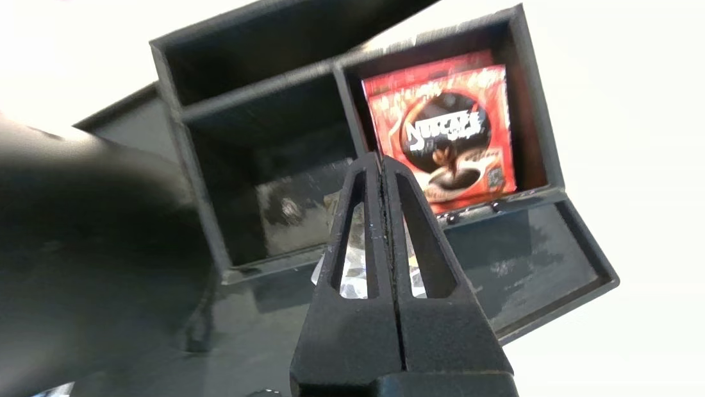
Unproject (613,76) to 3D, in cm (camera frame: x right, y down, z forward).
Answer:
(16.7, -7.8, 26.8)

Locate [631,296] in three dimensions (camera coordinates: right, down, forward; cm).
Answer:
(16.6, 5.8, 25.1)

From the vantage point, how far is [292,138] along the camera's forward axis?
25.7cm

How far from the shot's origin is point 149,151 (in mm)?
261

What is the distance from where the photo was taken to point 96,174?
0.576 ft

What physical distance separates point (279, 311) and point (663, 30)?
303 millimetres

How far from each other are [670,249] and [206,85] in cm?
28.3

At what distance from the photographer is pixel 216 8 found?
0.931 ft

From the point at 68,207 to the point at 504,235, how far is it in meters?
0.22

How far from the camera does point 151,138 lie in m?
0.27

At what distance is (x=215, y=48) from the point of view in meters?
0.20

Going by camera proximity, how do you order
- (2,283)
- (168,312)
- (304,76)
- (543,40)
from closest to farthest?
(2,283) < (304,76) < (168,312) < (543,40)

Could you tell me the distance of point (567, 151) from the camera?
264mm

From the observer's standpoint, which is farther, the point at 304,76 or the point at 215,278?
the point at 215,278

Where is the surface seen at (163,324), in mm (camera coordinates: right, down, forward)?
(-105, 70, 230)

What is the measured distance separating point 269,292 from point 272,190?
0.06 m

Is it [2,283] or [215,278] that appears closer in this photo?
[2,283]

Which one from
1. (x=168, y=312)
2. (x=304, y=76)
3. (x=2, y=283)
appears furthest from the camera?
(x=168, y=312)

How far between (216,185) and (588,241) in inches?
8.20

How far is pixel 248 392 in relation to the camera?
256 millimetres

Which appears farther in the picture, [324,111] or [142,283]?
[324,111]

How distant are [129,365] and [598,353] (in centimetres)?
28.7

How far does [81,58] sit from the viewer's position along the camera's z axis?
0.29 m
